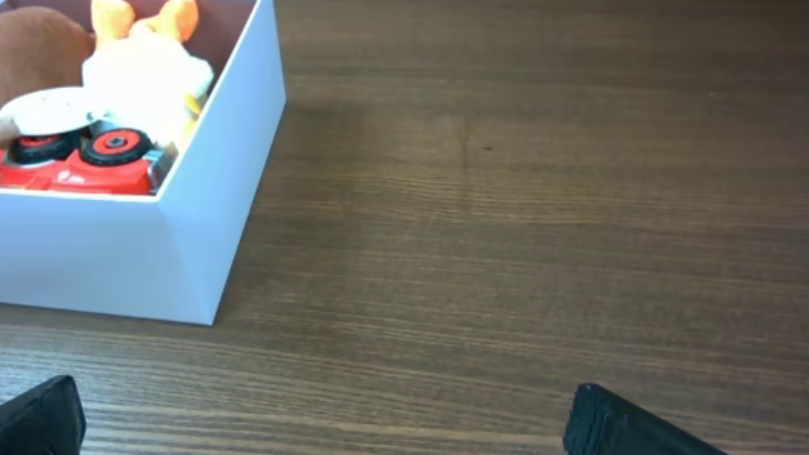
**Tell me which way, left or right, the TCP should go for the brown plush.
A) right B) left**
B

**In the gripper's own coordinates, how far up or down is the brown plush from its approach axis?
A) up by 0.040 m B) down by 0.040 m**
A

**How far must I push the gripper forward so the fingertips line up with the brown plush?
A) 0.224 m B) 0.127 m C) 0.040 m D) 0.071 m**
A

